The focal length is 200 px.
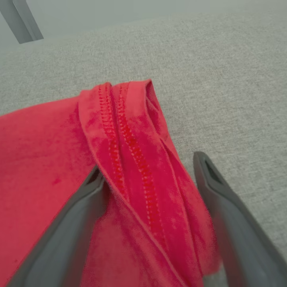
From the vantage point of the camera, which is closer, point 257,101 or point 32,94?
point 257,101

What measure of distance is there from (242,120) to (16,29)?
25.86 inches

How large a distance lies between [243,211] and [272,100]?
0.351ft

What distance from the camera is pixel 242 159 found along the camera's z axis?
4.47 inches

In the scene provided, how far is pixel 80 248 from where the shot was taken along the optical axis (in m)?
0.069

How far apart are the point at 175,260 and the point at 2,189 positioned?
0.298 feet

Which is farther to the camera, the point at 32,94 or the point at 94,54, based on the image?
the point at 94,54

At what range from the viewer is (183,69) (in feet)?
0.564

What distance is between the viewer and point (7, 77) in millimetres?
197

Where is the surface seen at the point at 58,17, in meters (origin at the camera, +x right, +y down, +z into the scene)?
(-0.230, -0.340, 0.526)

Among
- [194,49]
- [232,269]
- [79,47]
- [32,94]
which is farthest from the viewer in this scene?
[79,47]

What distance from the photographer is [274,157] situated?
11.3 centimetres

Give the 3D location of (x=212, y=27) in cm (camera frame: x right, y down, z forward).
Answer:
(8.1, -13.5, 22.6)

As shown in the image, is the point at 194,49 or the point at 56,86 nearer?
the point at 56,86

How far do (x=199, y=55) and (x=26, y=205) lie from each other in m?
0.182

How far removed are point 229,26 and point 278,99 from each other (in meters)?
0.136

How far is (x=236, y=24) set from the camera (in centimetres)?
22.7

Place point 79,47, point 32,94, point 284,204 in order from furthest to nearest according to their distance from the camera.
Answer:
point 79,47 → point 32,94 → point 284,204

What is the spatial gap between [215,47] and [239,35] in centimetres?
4.2

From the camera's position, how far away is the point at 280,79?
15.5 cm

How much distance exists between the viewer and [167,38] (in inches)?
8.54

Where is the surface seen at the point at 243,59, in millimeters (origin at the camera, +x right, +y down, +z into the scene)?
(91, -77, 176)

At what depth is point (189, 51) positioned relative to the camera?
7.56 inches
